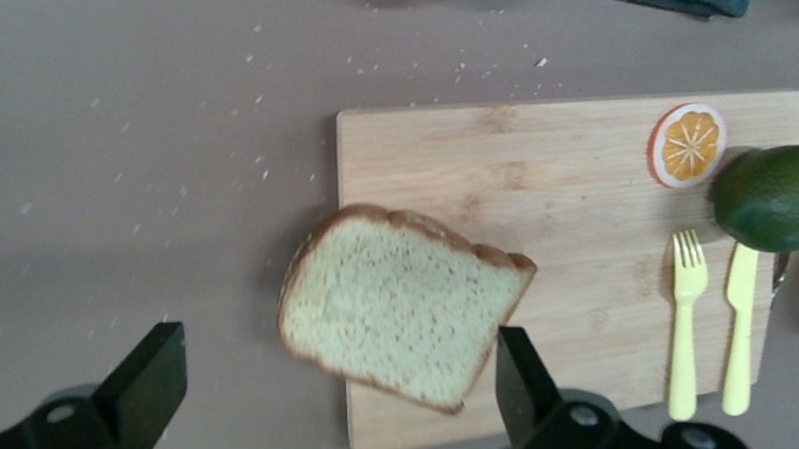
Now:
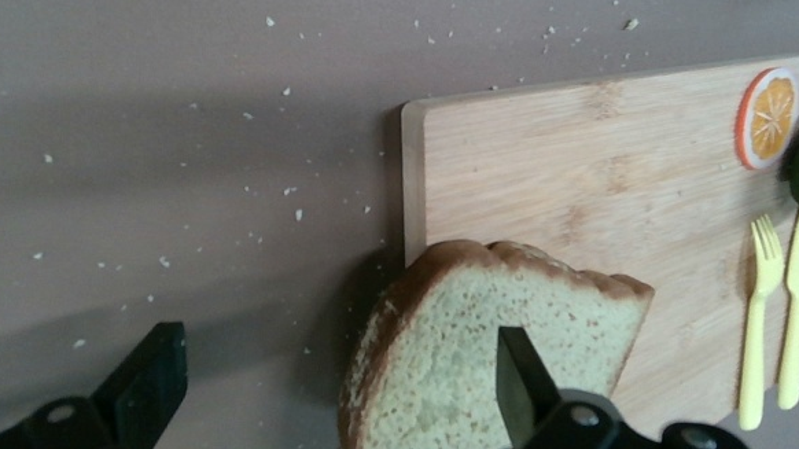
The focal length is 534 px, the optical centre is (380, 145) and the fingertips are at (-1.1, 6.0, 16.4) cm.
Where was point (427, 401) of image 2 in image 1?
[335, 305]
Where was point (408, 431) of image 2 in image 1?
[315, 319]
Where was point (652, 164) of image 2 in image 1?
[552, 171]
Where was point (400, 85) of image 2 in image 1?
[337, 100]
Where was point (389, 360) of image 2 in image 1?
[302, 269]
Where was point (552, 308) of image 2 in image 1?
[432, 261]
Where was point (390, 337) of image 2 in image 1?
[302, 255]
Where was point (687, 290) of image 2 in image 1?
[597, 280]
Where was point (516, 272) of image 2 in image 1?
[399, 230]
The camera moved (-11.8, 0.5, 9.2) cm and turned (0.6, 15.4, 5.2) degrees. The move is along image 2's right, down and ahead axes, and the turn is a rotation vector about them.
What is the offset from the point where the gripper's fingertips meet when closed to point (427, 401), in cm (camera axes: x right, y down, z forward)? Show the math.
In image 1: (335, 305)
Lens distortion: small
Without the rotation = (335, 305) rotated by (-0.6, -15.4, -5.2) degrees = (200, 331)
Shift in x = 200 − 427 = -227 px
Pixels from centre = 200 − 380 = -180 px
Depth = (focal length × move right − pixels from centre × move ahead) / shift = (534 × (-11.8) − (-180) × 9.2) / (-227) = (-6301.2 − (-1656)) / (-227) = -4645.2 / (-227) = 20.5 cm
Right of the camera = (x − centre x) × depth / focal length = (427 − 380) × 20.5 / 534 = 1.8 cm
Down from the camera = (y − centre y) × depth / focal length = (401 − 145) × 20.5 / 534 = 9.8 cm
Offset = (right, down, depth) − fingertips = (1.8, 9.8, 20.5) − (-1.1, 6.0, 16.4) = (2.9, 3.8, 4.1) cm
Would the fingertips close on that exact spot? no
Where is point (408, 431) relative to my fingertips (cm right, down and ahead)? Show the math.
In image 1: (315, 319)
Lens distortion: small
Without the rotation = (315, 319) rotated by (-0.6, -15.4, -5.2) degrees = (178, 350)
Shift in x = 178 − 408 = -230 px
Pixels from centre = 178 − 380 = -202 px
Depth = (focal length × move right − pixels from centre × move ahead) / shift = (534 × (-11.8) − (-202) × 9.2) / (-230) = (-6301.2 − (-1858.4)) / (-230) = -4442.8 / (-230) = 19.3 cm
Right of the camera ≈ 1.0 cm
Down from the camera ≈ 10.5 cm
Offset = (right, down, depth) − fingertips = (1.0, 10.5, 19.3) − (-1.1, 6.0, 16.4) = (2.1, 4.5, 2.9) cm
Would the fingertips close on that exact spot? no
